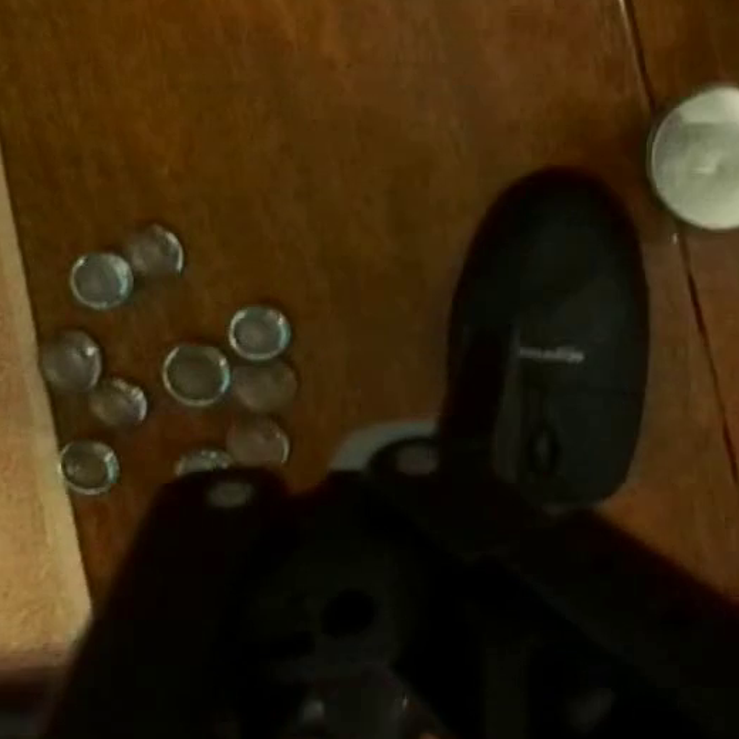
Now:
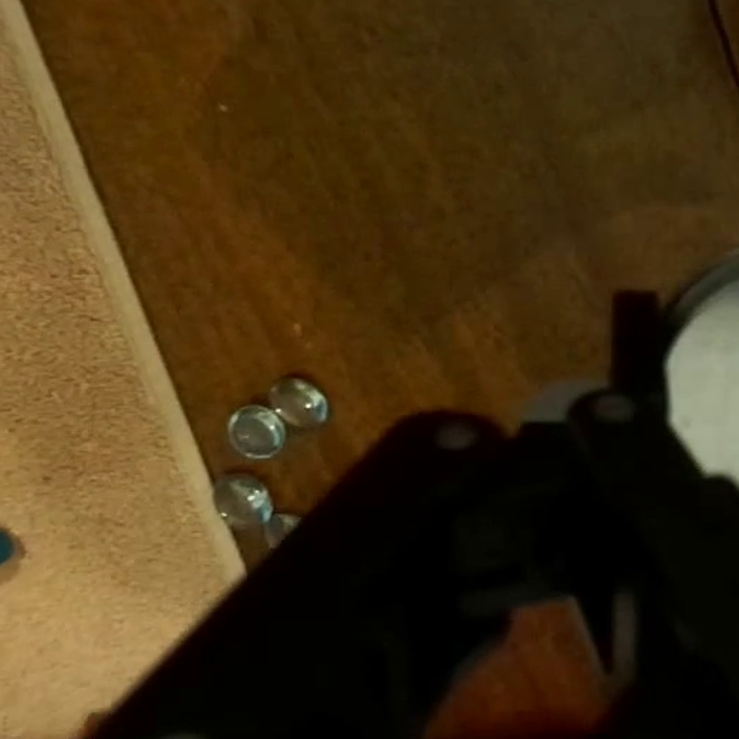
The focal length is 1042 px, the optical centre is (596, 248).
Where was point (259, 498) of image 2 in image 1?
[89, 356]
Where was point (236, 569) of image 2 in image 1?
[48, 445]
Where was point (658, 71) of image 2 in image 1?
out of view
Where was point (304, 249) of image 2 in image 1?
[188, 88]
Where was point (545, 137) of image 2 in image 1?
out of view
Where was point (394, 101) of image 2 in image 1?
out of view
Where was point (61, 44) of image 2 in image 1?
out of view
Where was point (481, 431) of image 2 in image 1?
on the gripper
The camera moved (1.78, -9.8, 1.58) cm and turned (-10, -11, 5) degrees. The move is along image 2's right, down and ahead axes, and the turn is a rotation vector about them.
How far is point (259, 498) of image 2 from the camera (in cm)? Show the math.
In image 1: (89, 356)
Lens distortion: small
Without the rotation = (89, 356) rotated by (10, 11, -5) degrees = (323, 204)
Parallax in y = 204 − 498 = -294 px
Pixels from centre = 204 − 248 = -44 px
Depth = (focal length × move down − pixels from centre × move ahead) / parallax = (1042 × (-9.8) − (-44) × 1.58) / (-294) = (-10211.6 − (-69.52)) / (-294) = -10142.08 / (-294) = 34.5 cm
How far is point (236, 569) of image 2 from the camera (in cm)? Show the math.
In image 1: (48, 445)
Lens distortion: small
Without the rotation = (48, 445) rotated by (10, 11, -5) degrees = (300, 287)
Parallax in y = 287 − 569 = -282 px
Pixels from centre = 287 − 248 = 39 px
Depth = (focal length × move down − pixels from centre × move ahead) / parallax = (1042 × (-9.8) − 39 × 1.58) / (-282) = (-10211.6 − 61.62) / (-282) = -10273.22 / (-282) = 36.4 cm
